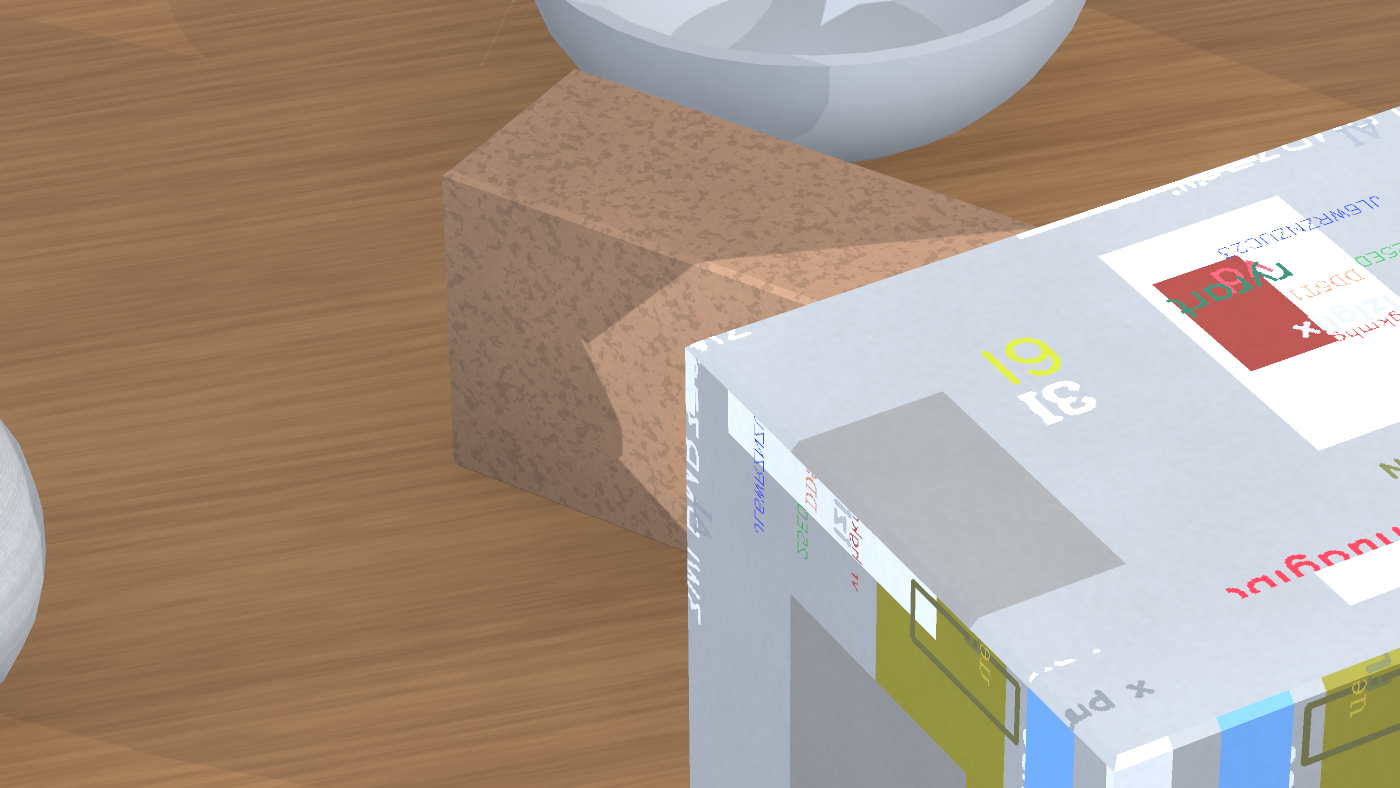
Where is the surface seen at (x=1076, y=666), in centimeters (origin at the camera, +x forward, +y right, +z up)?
(45.5, 2.9, -2.1)

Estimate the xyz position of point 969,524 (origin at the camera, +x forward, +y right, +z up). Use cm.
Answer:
(47.0, 2.1, -1.0)

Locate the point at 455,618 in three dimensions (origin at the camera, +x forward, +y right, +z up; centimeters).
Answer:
(79.8, -3.3, -3.0)

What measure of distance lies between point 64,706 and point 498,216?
0.088 m

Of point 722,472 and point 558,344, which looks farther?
point 558,344

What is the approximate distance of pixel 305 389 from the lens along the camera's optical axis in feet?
2.763

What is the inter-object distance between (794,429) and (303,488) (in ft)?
1.142

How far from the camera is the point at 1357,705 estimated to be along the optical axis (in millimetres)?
456

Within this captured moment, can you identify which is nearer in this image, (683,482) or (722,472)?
(722,472)

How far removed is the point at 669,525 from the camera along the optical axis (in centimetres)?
80.8

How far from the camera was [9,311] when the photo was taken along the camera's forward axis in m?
0.859

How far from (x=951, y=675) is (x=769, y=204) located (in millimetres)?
329

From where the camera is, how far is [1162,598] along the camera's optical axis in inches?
18.18

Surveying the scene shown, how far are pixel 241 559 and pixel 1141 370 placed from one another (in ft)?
1.109

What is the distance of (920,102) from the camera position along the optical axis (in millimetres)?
860

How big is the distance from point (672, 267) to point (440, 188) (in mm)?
109

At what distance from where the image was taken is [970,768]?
0.467 m

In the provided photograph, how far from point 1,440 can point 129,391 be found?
85 mm

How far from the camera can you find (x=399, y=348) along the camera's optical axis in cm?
85.0

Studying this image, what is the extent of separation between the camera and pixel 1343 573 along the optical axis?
464mm
